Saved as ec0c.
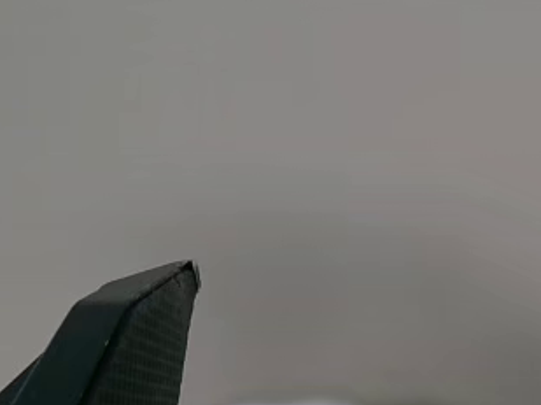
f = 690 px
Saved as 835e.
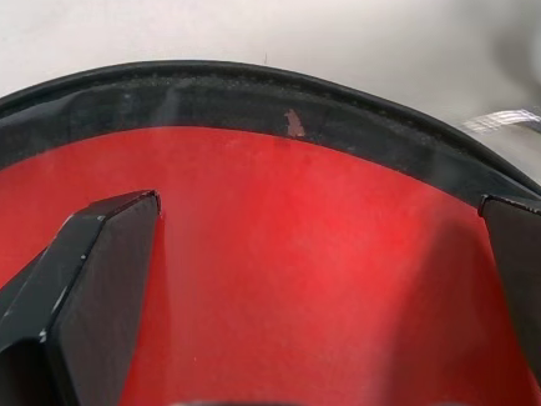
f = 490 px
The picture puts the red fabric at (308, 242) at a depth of 11 cm.
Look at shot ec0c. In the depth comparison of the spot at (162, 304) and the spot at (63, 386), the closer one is the spot at (63, 386).
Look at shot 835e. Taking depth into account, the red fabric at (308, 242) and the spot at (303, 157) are 2 cm apart.
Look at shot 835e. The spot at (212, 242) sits 11 cm from the camera.
